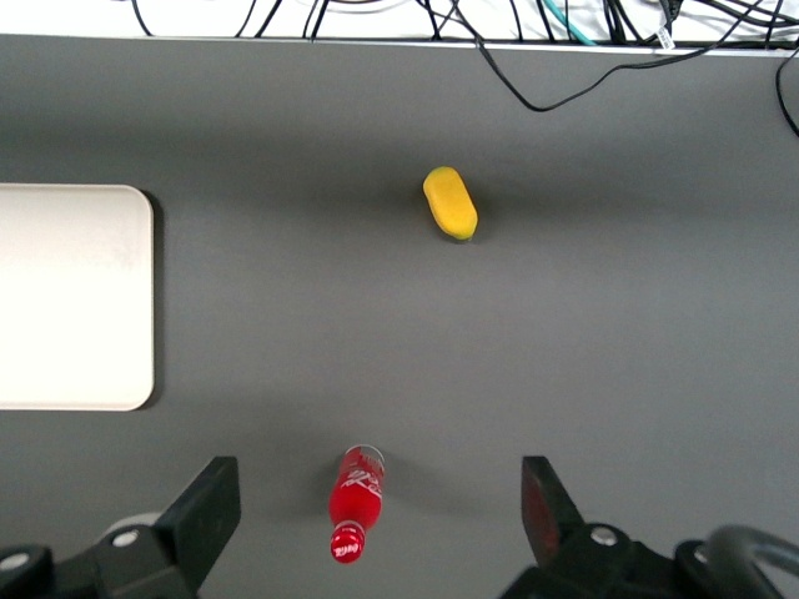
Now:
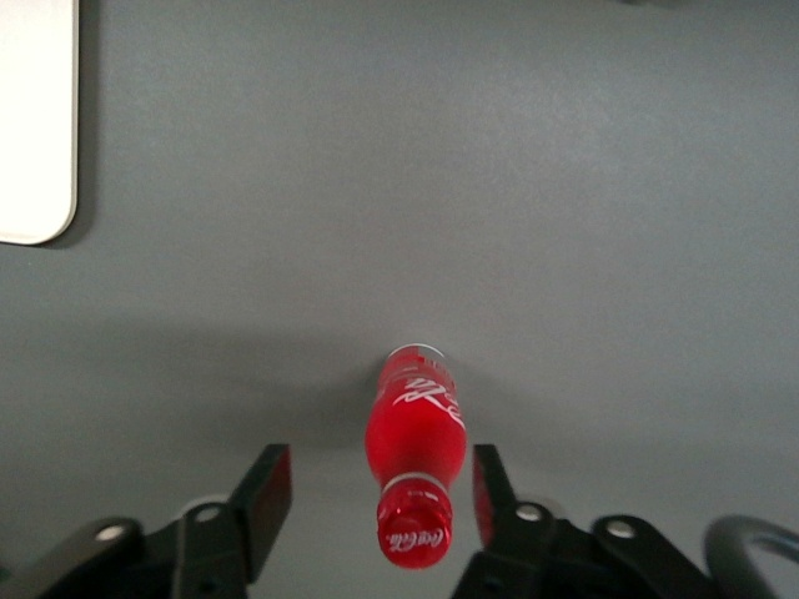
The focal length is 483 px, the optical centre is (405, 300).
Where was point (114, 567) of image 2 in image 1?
on the gripper
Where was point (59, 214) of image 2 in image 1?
[143, 390]
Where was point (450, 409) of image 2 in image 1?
[370, 487]
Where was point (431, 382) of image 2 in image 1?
[362, 472]
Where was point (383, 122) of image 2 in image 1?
[328, 320]
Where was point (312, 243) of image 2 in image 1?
[293, 392]
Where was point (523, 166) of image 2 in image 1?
[410, 335]
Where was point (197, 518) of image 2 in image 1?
on the gripper
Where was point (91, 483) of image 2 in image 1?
hidden
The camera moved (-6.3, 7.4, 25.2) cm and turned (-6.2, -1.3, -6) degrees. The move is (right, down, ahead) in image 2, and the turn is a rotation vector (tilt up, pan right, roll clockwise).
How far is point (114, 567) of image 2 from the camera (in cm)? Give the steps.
In image 1: it moves with the camera, so can't triangulate
Depth by eye ≈ 9.4 cm
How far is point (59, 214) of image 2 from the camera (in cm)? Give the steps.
In image 1: (143, 390)
Lens distortion: small
With the camera's turn undone = (143, 390) rotated by (6.2, 1.3, 6) degrees = (155, 310)
Parallax in x = 155 - 59 = 96 px
Pixels from centre = 155 - 405 = -250 px
Depth = (focal length · move right - pixels from centre · move ahead) / parallax = (483 · (-6.3) - (-250) · 25.2) / 96 = (-3042.9 - (-6300)) / 96 = 3257.1 / 96 = 33.9 cm
